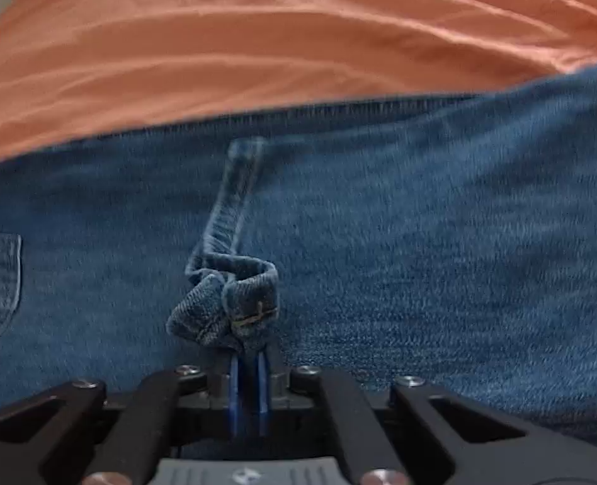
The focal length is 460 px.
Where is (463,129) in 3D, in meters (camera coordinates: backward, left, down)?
(-0.246, -0.093, -0.062)

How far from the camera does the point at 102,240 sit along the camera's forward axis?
0.265 metres

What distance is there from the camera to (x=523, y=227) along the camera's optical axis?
0.200 metres

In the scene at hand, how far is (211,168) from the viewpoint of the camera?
10.95 inches

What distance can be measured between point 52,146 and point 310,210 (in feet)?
0.725

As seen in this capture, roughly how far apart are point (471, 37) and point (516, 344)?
0.759 feet

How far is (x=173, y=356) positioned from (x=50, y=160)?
22.0 cm

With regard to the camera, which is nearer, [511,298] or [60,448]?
[60,448]

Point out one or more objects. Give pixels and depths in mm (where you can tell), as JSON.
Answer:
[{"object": "jeans", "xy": [473, 252], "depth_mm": 200}, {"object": "bunched leg hem", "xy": [227, 296]}]

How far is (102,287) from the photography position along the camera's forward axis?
24.2 centimetres

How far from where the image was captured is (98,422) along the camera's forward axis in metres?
0.075

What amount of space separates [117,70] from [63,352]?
0.930 feet

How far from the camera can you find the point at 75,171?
305 mm

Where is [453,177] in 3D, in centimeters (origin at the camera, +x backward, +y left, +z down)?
(-23.0, -8.0, -3.3)

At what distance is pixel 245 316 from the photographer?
0.177m

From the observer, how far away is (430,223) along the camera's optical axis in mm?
216

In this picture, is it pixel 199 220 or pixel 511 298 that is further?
pixel 199 220

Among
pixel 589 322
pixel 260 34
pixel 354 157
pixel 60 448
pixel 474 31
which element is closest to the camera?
pixel 60 448
